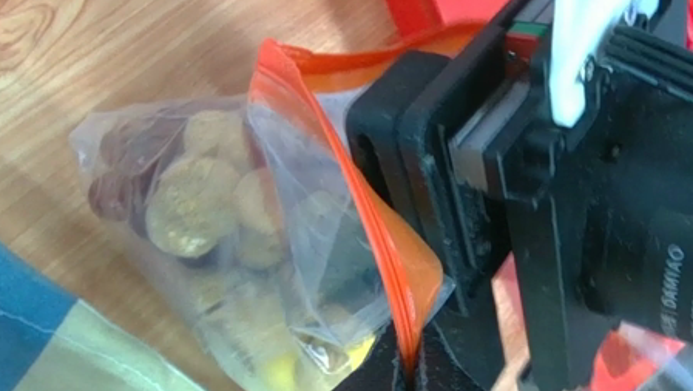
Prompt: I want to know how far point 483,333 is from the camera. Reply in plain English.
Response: Measured from the camera, point 483,333 is 158 millimetres away.

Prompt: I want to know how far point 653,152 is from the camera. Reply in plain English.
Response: Measured from the camera, point 653,152 is 125 millimetres away.

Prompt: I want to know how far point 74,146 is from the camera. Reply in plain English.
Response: Measured from the camera, point 74,146 is 308 millimetres away.

